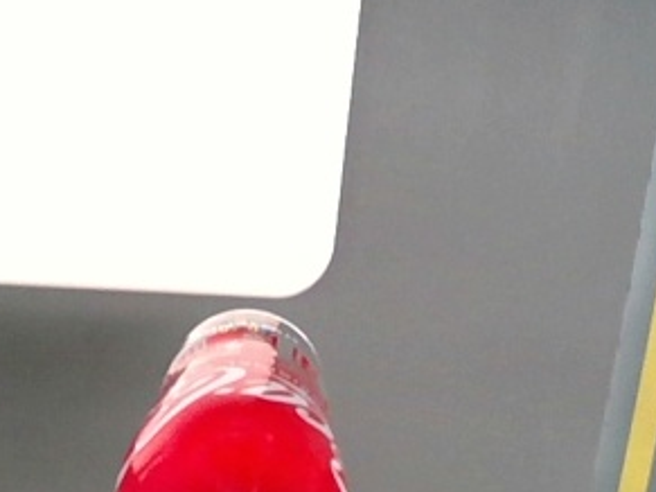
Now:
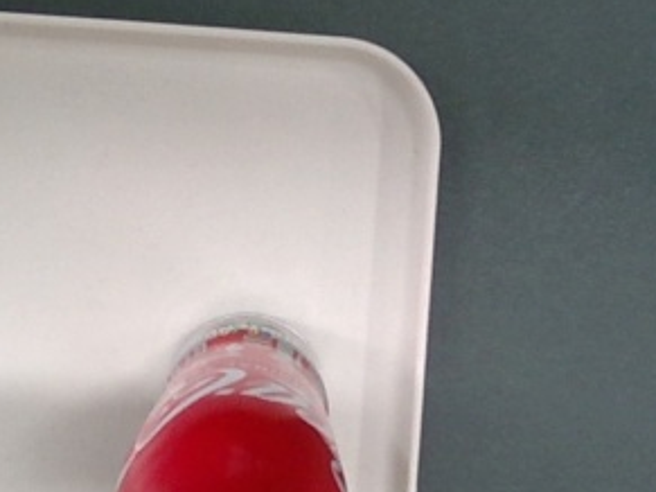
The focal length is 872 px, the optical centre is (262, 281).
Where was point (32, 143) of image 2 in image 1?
out of view
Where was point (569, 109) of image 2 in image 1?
out of view
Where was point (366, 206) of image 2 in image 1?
out of view
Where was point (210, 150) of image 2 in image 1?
out of view
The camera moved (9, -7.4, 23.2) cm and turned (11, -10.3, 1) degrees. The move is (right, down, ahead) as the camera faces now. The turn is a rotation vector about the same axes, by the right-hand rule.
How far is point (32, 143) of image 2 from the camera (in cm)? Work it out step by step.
Same point in image 1: out of view, so can't triangulate
Estimated depth ≈ 28.5 cm
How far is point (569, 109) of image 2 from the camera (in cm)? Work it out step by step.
Same point in image 1: out of view, so can't triangulate
Estimated depth ≈ 28.8 cm
